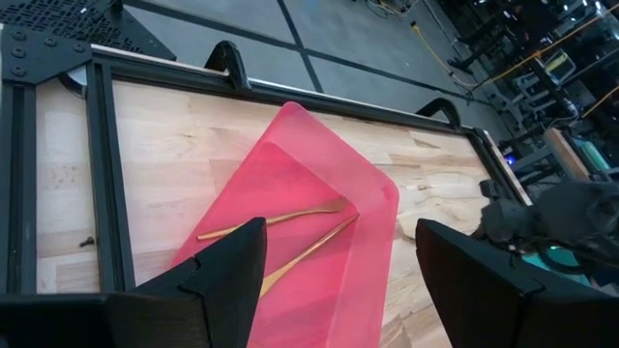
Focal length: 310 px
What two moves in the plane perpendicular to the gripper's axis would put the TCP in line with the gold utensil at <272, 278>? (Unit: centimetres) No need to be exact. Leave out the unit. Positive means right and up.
-5, -15
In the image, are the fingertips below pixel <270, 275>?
no
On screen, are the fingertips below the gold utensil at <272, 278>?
no
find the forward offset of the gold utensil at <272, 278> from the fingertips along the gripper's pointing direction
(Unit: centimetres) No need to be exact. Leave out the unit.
16
